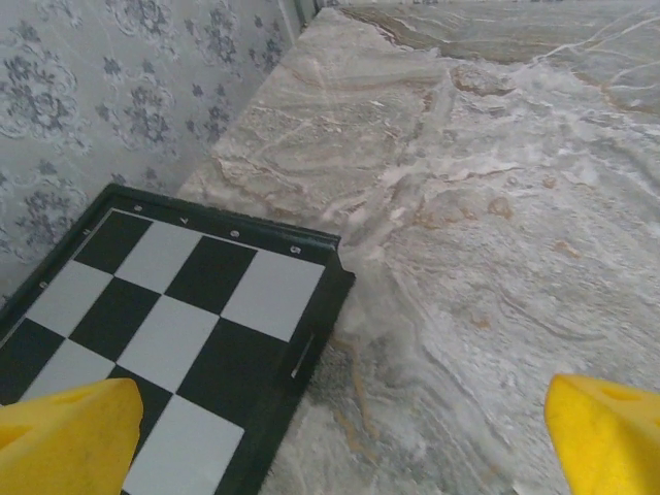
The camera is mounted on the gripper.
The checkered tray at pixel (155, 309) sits 209 mm from the camera.
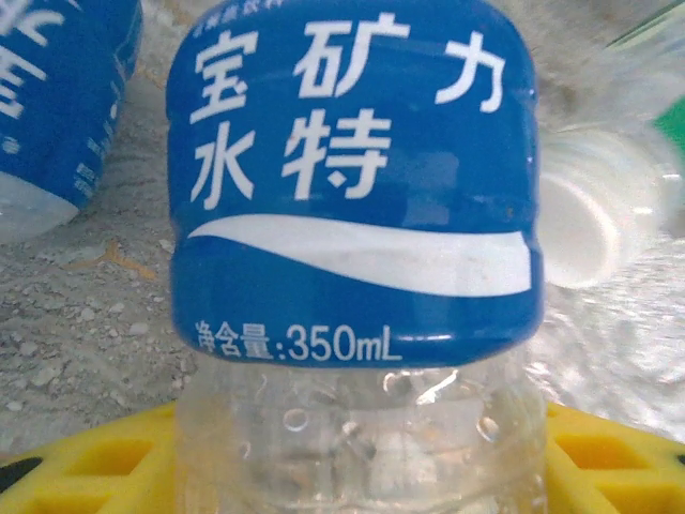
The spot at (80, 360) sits 103 mm from the camera.
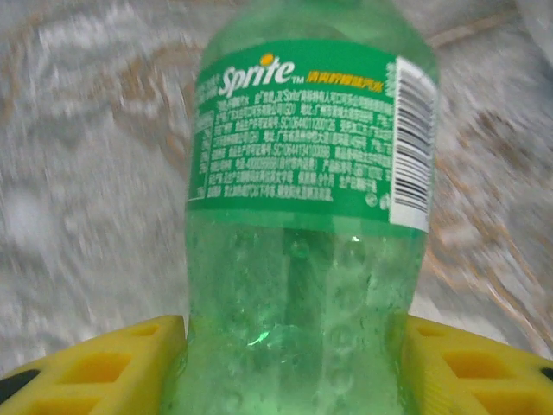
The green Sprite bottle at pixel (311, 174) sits 60 mm from the camera.
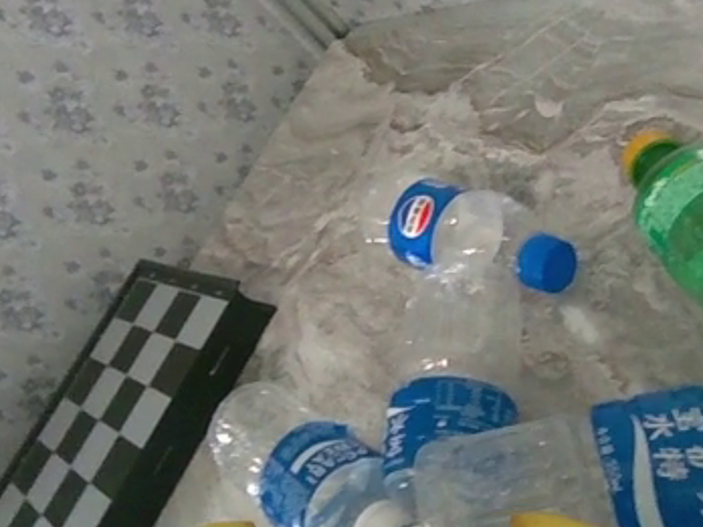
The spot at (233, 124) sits 819 mm from the camera.
